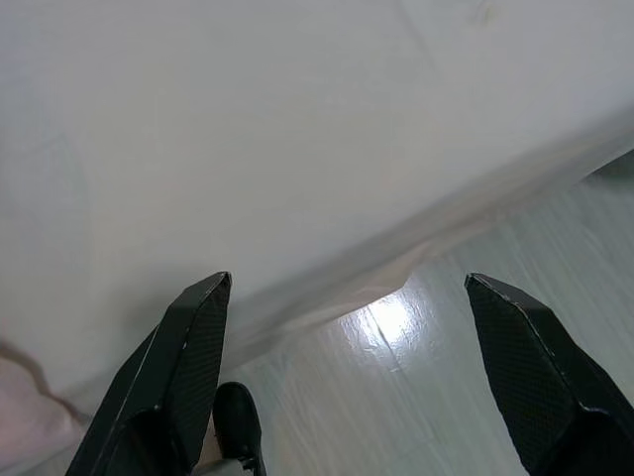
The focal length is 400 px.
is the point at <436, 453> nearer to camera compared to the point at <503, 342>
no
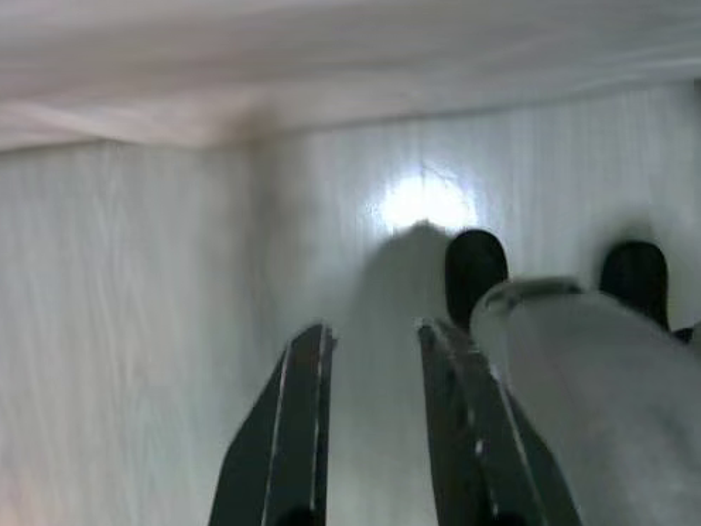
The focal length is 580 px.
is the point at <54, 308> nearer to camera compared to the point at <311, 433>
no
